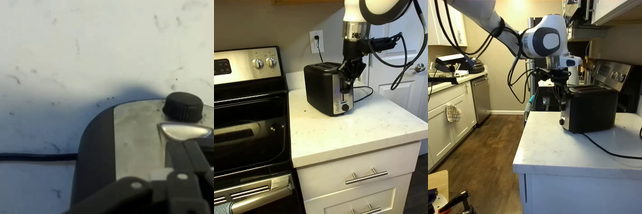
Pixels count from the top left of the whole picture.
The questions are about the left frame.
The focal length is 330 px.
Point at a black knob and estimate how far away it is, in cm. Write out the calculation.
Pixel: (182, 108)
Endpoints: (164, 104), (203, 109)
Apparent size = √((203 - 164)² + (109 - 104)²) = 39 px
Physical size ≈ 2.7 cm
Distance = focal length · physical size / apparent size = 330 · 2.7 / 39 = 22.8 cm
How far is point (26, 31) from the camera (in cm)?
25.0
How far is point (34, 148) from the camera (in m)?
0.30
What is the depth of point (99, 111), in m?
0.28
